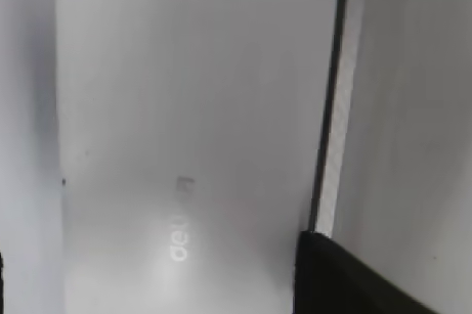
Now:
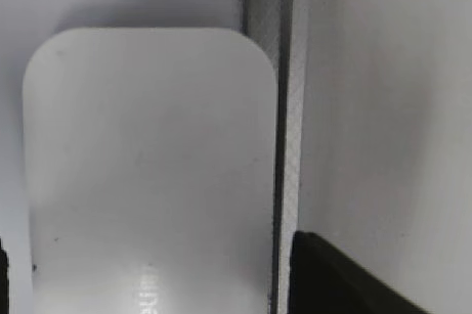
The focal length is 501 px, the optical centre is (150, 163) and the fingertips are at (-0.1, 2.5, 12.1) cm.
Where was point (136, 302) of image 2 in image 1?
[167, 224]
